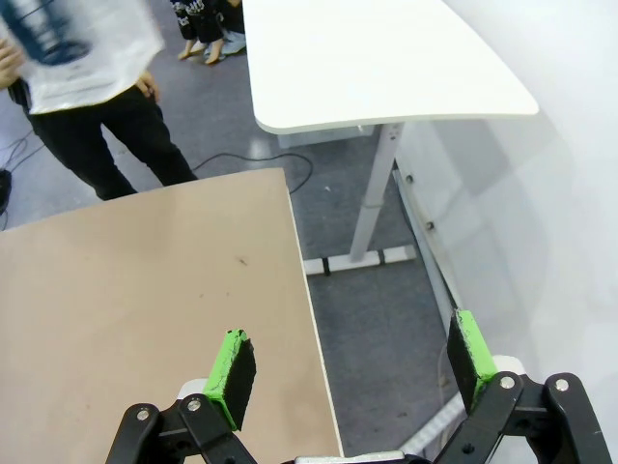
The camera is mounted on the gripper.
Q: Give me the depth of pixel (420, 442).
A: 38 inches.
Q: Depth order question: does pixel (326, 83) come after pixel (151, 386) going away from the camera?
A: Yes.
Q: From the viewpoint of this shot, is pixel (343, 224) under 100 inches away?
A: Yes.
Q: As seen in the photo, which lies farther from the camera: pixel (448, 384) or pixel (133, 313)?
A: Pixel (448, 384).
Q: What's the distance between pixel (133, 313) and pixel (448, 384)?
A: 40 inches.
